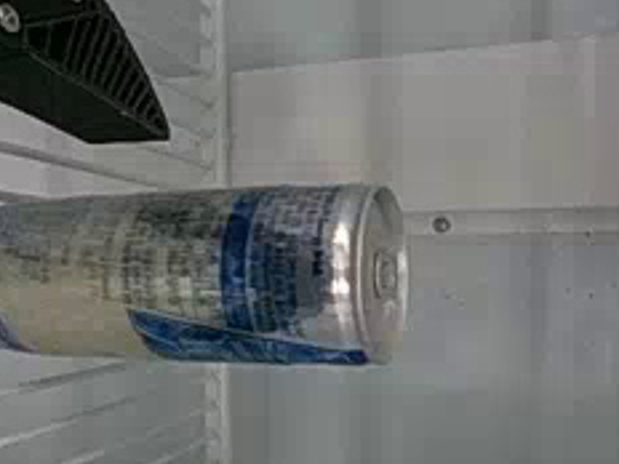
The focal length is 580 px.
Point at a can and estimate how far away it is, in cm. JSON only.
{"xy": [228, 276], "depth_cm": 15.0}
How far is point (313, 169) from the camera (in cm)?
32.4
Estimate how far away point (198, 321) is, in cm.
15.6
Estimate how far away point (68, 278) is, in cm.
16.6
